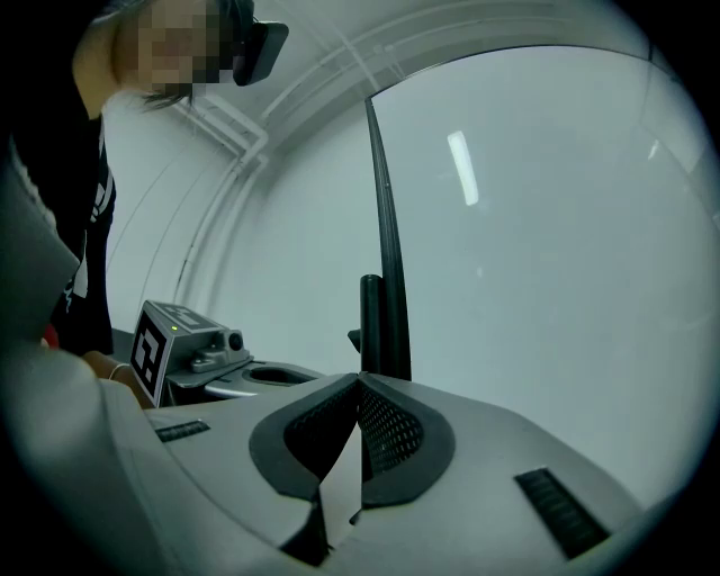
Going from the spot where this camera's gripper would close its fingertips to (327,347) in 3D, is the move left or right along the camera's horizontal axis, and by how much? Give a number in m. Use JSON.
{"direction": "left", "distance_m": 0.109}

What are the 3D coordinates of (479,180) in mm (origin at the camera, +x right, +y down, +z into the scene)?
(391, -347, 435)

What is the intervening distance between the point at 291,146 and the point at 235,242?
4.462 feet

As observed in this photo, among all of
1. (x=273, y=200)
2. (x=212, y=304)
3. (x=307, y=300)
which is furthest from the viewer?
(x=273, y=200)

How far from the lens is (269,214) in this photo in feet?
4.025

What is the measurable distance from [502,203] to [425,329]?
436 millimetres

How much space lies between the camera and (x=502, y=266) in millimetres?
361

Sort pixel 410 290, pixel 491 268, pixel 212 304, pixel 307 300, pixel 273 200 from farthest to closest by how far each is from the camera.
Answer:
pixel 273 200, pixel 212 304, pixel 307 300, pixel 410 290, pixel 491 268

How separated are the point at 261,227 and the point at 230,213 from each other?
0.295m

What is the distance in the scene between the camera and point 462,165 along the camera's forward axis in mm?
480

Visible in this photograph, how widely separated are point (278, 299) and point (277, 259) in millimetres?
267

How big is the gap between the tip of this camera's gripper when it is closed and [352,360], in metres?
0.466

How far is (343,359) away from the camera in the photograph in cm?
54.9

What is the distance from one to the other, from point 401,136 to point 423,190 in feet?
1.441

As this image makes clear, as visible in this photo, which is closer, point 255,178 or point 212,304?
point 212,304

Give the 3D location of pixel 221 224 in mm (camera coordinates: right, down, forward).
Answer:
(-1072, -484, 1063)

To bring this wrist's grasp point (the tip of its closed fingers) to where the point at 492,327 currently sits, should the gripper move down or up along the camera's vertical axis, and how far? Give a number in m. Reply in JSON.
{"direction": "down", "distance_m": 0.047}

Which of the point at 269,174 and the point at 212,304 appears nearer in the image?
the point at 212,304

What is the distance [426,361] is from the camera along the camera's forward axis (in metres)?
0.416

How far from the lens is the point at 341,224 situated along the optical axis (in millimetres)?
729

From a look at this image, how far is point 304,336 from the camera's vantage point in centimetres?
67.2

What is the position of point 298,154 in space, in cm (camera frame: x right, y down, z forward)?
(-59.3, -128.6, 136.1)

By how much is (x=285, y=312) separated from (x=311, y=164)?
1.105 metres

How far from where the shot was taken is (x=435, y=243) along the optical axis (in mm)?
479

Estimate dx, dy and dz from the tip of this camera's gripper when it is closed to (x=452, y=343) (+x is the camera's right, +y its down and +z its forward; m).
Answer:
(0.242, 0.090, 0.282)

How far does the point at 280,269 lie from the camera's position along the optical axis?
2.950 ft
